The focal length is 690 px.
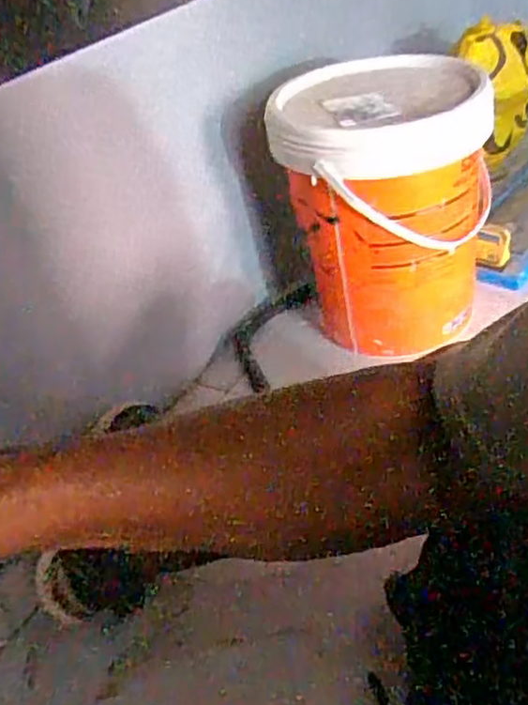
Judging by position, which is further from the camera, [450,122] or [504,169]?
[504,169]

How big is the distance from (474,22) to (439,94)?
0.469 m

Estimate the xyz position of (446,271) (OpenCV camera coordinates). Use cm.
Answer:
(27.1, -12.0, 99.9)

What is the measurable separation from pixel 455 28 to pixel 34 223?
87.1cm

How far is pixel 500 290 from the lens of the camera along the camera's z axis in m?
1.147

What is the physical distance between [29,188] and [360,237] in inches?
18.62

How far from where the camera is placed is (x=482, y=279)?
112.9cm

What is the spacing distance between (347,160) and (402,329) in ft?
0.966

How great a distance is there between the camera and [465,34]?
1.315 meters

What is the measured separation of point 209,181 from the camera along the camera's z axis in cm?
105.9

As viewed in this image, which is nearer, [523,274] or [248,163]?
[248,163]

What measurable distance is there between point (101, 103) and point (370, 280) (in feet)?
1.415

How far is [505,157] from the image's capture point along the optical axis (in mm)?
1367

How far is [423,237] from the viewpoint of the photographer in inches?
36.90

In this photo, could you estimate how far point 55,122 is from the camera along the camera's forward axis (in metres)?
0.938

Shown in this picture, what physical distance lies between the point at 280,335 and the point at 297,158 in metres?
0.349

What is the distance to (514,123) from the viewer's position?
1.369 m

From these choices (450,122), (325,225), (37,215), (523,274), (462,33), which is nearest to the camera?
(450,122)

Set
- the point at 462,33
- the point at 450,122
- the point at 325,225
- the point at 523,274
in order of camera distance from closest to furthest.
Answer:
the point at 450,122 < the point at 325,225 < the point at 523,274 < the point at 462,33

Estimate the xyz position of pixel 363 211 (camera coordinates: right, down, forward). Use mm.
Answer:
(130, -183, 888)

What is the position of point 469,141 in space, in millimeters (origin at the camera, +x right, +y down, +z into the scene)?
(268, -276, 881)

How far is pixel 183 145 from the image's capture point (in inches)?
39.10

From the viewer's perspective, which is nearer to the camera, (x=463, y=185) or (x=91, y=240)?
(x=463, y=185)
